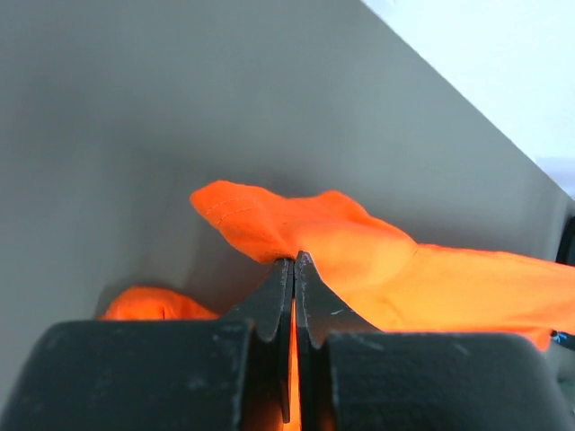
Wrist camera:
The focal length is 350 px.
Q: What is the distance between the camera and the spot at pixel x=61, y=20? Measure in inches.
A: 8.6 inches
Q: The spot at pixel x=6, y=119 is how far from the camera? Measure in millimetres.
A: 205 millimetres
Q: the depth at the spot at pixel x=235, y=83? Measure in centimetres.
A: 28.2 centimetres
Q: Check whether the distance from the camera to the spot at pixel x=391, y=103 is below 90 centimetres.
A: yes
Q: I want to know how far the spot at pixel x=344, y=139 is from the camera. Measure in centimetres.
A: 34.6 centimetres
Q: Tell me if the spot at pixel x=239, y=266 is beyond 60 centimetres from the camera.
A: no
